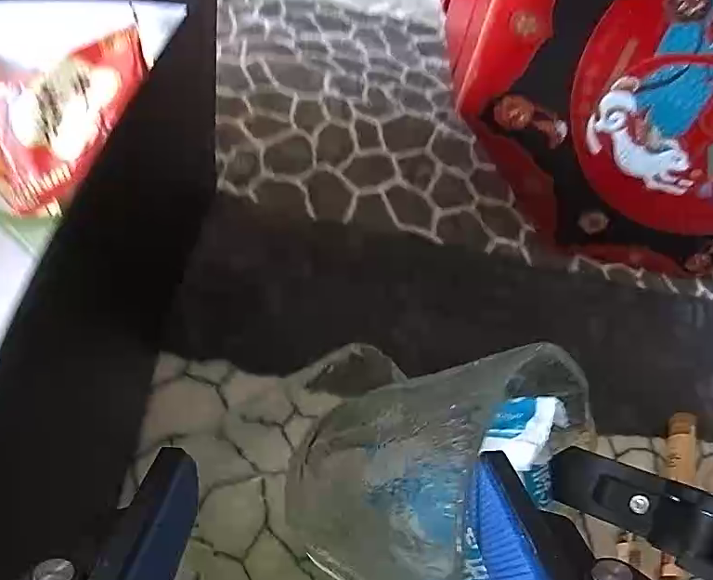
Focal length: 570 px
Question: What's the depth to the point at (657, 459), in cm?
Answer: About 24.0 cm.

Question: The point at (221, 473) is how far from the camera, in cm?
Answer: About 20.3 cm.

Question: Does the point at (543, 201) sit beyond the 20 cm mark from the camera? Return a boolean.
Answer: True

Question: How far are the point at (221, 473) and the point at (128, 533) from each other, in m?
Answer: About 0.126 m.

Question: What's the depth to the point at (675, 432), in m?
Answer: About 0.240 m.

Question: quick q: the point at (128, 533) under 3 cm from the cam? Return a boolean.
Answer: False

